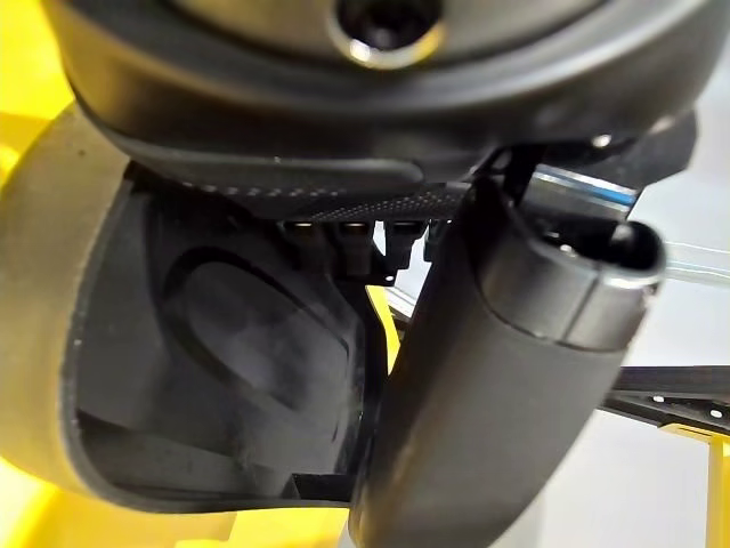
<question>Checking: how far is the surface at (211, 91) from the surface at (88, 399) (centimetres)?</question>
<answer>about 10 centimetres</answer>
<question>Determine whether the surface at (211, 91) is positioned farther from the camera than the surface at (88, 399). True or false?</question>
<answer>false</answer>
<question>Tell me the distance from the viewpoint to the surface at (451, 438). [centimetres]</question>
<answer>about 7 centimetres</answer>
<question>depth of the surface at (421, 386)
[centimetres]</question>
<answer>about 7 centimetres</answer>
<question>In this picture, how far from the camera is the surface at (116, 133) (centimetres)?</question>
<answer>about 5 centimetres</answer>
